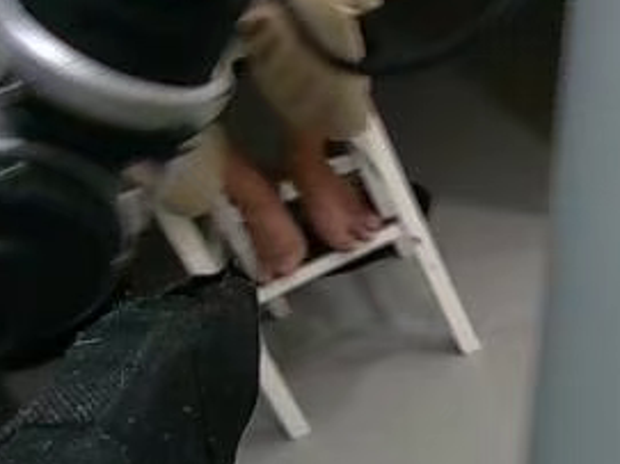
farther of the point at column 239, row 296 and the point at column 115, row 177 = point at column 115, row 177
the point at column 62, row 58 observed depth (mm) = 228
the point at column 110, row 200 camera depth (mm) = 244
